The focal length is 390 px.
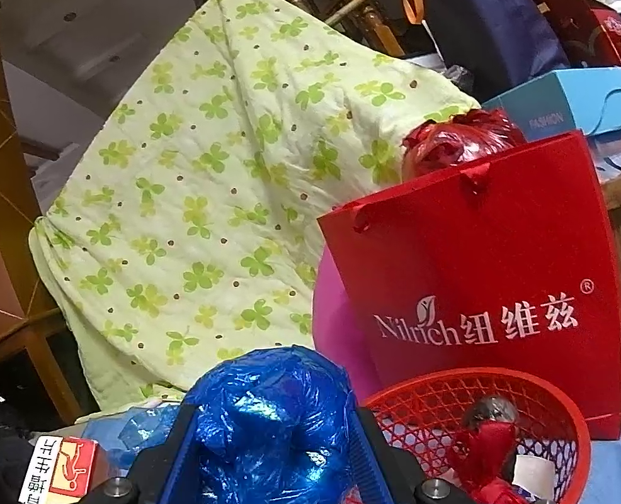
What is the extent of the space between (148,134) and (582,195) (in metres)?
1.306

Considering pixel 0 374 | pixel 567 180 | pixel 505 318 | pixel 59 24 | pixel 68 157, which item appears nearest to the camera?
pixel 567 180

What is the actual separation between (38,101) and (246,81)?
2.771 meters

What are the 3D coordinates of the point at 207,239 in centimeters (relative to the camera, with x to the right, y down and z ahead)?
(-33.0, -4.5, 122.2)

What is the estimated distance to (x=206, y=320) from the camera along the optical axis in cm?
116.3

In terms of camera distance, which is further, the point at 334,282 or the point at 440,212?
the point at 334,282

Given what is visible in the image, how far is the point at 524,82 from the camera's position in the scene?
1.991 ft

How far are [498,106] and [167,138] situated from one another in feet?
3.410

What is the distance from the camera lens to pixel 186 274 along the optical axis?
3.960 feet

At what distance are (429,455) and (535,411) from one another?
135mm

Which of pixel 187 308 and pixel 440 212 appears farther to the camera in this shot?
pixel 187 308

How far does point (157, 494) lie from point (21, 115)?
382.2 centimetres

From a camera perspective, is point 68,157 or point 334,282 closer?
point 334,282

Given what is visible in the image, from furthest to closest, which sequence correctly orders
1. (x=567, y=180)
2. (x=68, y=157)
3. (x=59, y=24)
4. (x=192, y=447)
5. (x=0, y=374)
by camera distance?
(x=68, y=157) > (x=59, y=24) > (x=0, y=374) > (x=567, y=180) > (x=192, y=447)

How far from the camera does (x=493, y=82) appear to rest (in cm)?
66.2

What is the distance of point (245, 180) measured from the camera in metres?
1.229

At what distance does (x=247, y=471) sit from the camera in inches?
3.80

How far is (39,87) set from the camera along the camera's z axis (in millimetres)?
2440

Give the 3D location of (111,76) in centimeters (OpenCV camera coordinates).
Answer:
(-187.6, -181.7, 317.3)

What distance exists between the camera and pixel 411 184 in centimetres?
50.3

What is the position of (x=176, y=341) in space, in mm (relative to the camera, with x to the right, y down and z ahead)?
(-407, 268, 1100)

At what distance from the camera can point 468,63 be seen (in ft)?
2.322

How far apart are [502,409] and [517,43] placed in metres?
0.667
